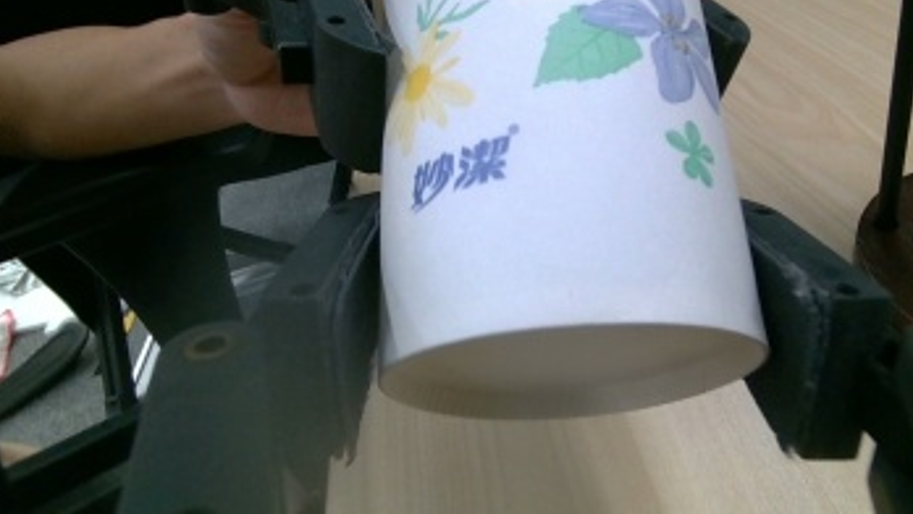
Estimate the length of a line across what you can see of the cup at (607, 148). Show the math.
Actual span: about 4.7 cm
Edges: (385, 153), (728, 146)
Span in pixels = sqrt((728 - 385)^2 + (153 - 146)^2) = 343 px
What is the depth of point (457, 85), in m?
0.073
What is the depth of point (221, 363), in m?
0.061
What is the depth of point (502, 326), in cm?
6.2
